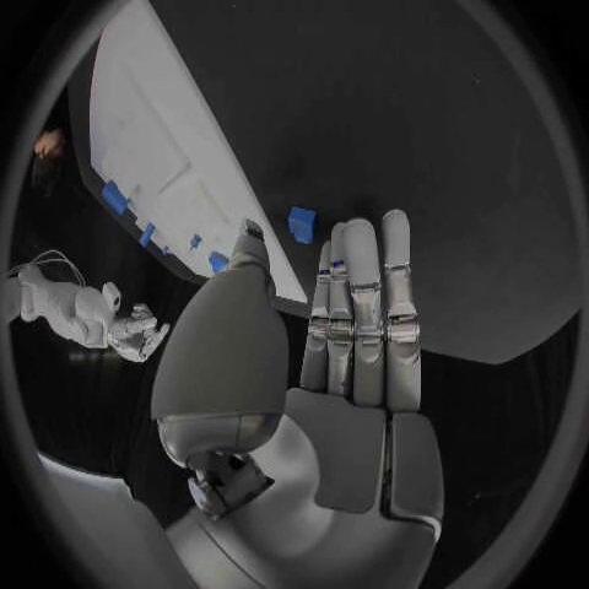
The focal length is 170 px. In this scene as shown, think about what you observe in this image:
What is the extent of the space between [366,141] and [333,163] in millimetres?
26

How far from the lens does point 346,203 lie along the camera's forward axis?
0.117m

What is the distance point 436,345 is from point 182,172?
1.386 feet

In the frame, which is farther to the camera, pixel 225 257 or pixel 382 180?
pixel 225 257

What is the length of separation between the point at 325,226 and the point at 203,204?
140 mm

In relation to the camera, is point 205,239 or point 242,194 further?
point 205,239

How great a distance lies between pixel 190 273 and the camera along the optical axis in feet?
1.642

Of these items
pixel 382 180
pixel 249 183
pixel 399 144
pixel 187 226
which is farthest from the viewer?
pixel 187 226

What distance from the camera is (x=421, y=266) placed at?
5.20 inches

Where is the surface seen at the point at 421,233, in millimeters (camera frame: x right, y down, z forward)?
(99, -39, 108)

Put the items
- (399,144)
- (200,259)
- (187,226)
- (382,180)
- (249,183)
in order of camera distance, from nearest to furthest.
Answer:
(399,144)
(382,180)
(249,183)
(187,226)
(200,259)

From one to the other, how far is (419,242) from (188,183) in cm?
22.8

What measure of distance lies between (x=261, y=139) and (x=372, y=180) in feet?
0.263

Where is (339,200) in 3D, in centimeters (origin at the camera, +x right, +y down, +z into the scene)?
(3.2, -5.8, 11.8)

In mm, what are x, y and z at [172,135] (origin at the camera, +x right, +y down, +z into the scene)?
(-109, -111, 94)

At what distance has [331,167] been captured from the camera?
9.9 cm

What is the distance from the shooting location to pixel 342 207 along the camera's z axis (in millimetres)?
122

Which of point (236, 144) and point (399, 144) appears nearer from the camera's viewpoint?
point (399, 144)

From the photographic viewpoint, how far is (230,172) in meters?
0.122

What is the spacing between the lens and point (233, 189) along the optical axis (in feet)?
0.448

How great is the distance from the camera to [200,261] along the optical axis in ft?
1.094

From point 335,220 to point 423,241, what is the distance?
3.04 inches

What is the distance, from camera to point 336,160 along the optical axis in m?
0.094
